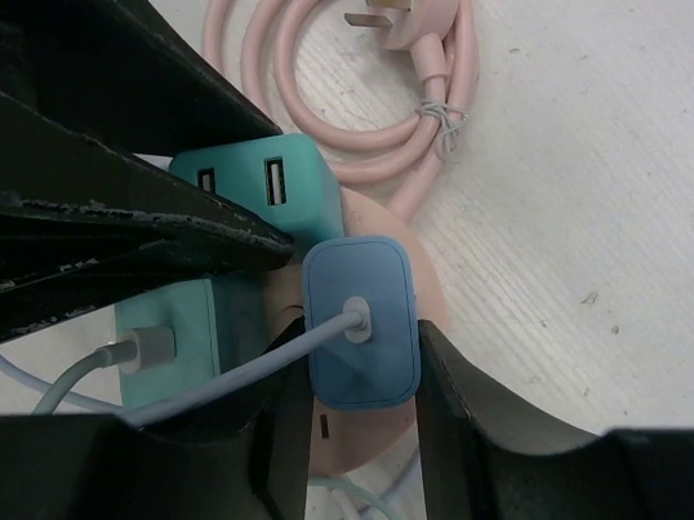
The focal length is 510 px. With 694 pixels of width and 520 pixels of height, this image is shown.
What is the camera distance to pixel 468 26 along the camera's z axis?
0.619 ft

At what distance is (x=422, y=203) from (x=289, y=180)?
82 millimetres

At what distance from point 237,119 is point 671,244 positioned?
16.5cm

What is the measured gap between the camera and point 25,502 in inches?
1.33

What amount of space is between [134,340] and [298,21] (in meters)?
0.144

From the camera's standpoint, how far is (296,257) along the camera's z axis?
0.145 meters

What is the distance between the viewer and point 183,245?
10.8 centimetres

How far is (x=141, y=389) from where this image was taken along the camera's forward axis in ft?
0.443

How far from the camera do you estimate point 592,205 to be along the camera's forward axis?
19.1cm

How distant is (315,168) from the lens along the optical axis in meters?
0.131

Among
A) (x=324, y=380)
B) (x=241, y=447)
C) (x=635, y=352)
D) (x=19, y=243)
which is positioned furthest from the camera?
(x=635, y=352)

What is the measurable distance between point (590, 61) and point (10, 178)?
0.657 ft

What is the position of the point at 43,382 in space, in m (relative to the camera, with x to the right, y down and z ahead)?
(-0.124, 0.050, 0.210)

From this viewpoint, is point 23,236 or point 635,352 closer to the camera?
point 23,236

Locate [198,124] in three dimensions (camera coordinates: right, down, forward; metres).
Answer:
(-0.036, -0.033, 0.126)

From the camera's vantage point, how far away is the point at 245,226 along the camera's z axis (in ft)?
0.377

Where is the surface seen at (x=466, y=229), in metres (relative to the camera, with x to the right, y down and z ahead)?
(0.047, -0.012, 0.196)

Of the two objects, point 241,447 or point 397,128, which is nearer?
point 241,447

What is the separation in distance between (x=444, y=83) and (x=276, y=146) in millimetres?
85

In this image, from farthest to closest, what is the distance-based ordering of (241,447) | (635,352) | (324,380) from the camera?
(635,352) > (324,380) > (241,447)

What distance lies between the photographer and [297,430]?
12.1cm

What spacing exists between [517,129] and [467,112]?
0.068 feet

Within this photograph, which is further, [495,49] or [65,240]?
[495,49]
